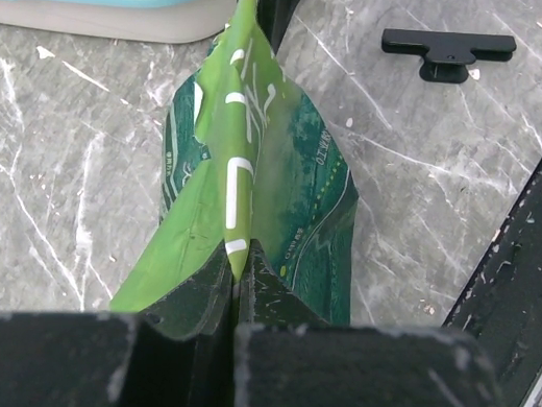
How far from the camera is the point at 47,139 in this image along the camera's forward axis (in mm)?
355

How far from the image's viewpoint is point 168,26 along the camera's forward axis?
0.324m

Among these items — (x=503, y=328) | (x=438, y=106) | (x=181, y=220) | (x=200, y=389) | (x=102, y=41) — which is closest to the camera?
(x=200, y=389)

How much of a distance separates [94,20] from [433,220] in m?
0.316

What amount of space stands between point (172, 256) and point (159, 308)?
0.097m

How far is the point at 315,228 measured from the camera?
0.616 feet

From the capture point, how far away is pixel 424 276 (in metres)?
0.292

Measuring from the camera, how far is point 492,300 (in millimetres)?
282

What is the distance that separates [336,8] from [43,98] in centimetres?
27.7

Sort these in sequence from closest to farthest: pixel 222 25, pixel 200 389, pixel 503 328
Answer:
pixel 200 389 → pixel 503 328 → pixel 222 25

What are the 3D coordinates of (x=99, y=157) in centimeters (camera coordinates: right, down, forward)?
(-14.7, -4.0, 34.5)

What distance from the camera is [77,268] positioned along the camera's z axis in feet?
1.058

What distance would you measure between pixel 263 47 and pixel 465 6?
26.9 cm

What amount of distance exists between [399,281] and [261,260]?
20.2 cm

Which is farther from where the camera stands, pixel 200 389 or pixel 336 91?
pixel 336 91

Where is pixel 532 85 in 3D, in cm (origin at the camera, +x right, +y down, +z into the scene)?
(20.2, -9.2, 31.6)

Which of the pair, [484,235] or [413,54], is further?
[413,54]

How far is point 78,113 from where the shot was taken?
1.175 feet

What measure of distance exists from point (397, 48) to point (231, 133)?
0.258 metres

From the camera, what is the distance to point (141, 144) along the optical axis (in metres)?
0.343

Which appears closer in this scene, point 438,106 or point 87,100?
point 438,106

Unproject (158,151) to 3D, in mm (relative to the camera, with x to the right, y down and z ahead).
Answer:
(-94, -43, 339)

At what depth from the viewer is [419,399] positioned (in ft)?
0.101
